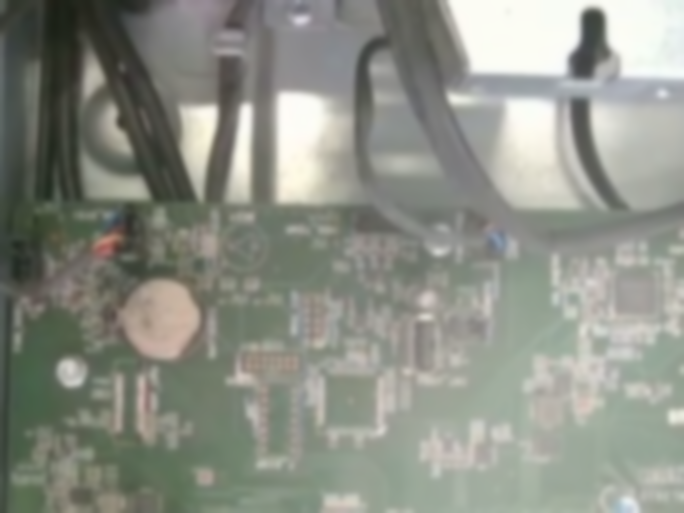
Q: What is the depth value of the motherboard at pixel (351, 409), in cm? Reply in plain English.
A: Approximately 19.7cm.
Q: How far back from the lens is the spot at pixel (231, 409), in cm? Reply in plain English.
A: Its depth is about 19.5cm.
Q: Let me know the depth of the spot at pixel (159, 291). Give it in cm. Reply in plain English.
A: Roughly 19.0cm.
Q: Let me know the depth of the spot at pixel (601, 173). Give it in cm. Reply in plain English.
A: 20.8cm from the camera.
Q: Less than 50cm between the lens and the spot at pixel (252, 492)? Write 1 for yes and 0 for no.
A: 1
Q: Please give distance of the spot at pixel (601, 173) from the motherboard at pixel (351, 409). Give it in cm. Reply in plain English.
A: Best guess: 9.0cm.
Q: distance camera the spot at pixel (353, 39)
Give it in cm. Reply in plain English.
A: That's 21.8cm.
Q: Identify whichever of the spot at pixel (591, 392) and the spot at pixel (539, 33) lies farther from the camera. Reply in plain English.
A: I'd go with the spot at pixel (591, 392).
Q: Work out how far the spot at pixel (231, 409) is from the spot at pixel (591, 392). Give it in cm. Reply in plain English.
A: Roughly 9.3cm.
